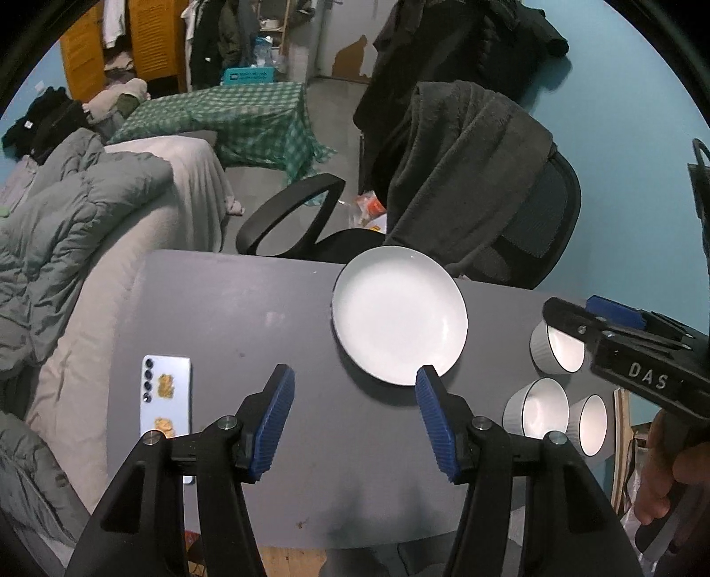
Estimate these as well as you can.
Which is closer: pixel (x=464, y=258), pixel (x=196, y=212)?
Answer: Of pixel (x=464, y=258) and pixel (x=196, y=212), the one in front from the camera's view is pixel (x=464, y=258).
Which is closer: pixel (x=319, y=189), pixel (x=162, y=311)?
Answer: Of pixel (x=319, y=189) and pixel (x=162, y=311), the one in front from the camera's view is pixel (x=162, y=311).
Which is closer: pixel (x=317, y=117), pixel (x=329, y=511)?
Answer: Of pixel (x=317, y=117) and pixel (x=329, y=511), the one in front from the camera's view is pixel (x=329, y=511).
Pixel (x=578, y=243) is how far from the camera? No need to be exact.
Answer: Pixel (x=578, y=243) has a depth from the camera of 524 mm.
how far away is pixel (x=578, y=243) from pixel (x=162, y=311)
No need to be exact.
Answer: Going straight from pixel (x=162, y=311) to pixel (x=578, y=243) covers 884 mm.
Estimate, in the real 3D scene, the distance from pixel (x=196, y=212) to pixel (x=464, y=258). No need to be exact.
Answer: Measured in 3D, the distance from pixel (x=196, y=212) to pixel (x=464, y=258) is 857 mm.
